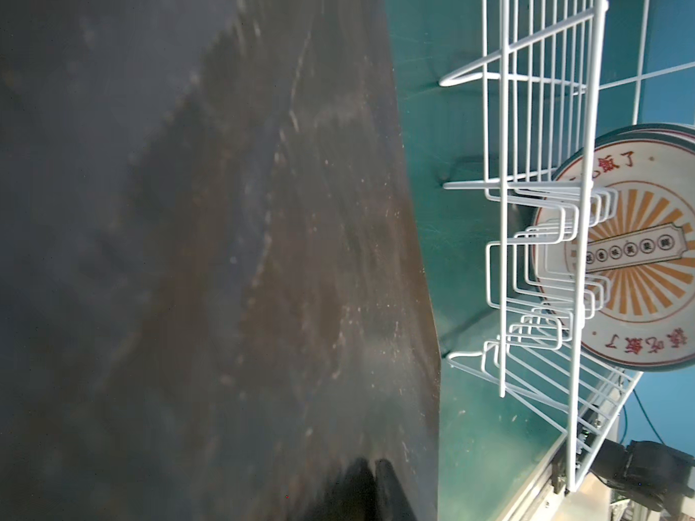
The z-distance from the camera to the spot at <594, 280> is 13.7 inches.
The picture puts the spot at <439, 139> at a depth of 11.0 inches.
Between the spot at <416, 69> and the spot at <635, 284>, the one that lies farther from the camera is the spot at <635, 284>.
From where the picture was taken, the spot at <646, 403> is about 31.5 inches away.
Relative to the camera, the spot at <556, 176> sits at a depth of 14.6 inches.
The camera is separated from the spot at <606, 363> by 13.4 inches.
